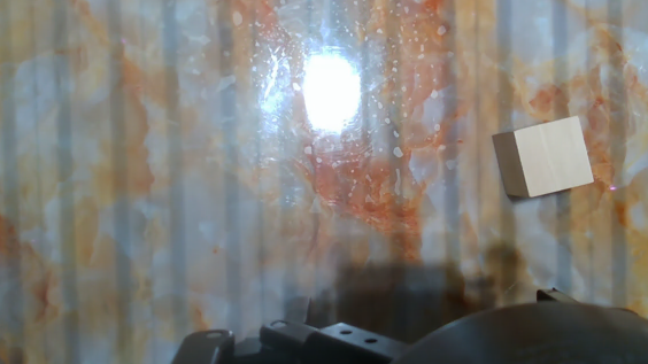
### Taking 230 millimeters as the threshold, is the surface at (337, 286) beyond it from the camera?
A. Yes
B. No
A. Yes

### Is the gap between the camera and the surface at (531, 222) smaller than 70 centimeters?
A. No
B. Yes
B. Yes

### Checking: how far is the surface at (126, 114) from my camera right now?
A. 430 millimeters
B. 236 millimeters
A. 430 millimeters

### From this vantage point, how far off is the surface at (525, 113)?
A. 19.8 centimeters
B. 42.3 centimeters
B. 42.3 centimeters

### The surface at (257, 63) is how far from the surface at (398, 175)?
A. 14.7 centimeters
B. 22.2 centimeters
A. 14.7 centimeters

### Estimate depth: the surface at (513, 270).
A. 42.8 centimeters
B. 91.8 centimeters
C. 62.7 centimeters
A. 42.8 centimeters

